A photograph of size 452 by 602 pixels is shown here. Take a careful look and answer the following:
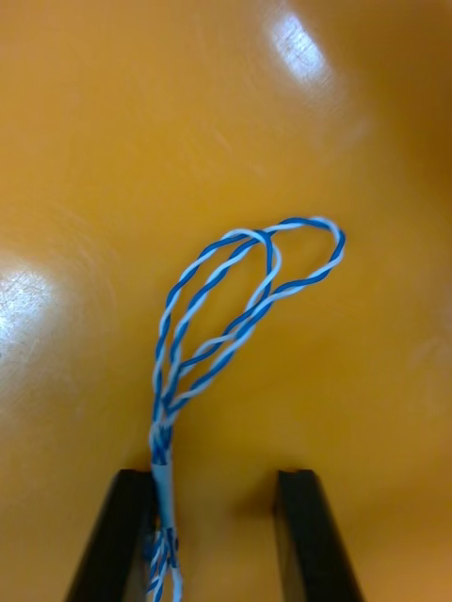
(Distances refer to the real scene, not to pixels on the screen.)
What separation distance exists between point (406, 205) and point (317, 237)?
2.1 cm

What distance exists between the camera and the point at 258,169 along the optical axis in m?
0.08

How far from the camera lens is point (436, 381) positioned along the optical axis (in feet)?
0.31

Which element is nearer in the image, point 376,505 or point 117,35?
point 117,35

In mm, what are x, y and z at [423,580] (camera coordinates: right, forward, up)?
(61, 110, -84)

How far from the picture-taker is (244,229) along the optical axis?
0.279 feet

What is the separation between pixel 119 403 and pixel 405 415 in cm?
7.5

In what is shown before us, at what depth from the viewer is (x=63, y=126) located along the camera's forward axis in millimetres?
80

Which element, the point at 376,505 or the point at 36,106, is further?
the point at 376,505

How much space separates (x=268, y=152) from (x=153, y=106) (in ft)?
0.09

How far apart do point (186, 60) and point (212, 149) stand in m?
0.02

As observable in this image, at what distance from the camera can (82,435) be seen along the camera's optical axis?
0.323 ft

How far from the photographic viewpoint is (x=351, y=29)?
0.08 metres

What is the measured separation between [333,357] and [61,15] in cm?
9.7

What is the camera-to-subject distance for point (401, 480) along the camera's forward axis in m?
0.10

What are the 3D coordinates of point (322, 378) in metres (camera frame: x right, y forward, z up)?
(0.027, 0.094, -0.020)

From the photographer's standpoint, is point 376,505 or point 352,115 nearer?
point 352,115

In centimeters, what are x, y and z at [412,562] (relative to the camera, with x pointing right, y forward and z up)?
(5.7, 10.8, -7.7)

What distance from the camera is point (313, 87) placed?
3.08 inches

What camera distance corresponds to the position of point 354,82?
0.256 feet

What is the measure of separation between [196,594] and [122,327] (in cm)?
8.7
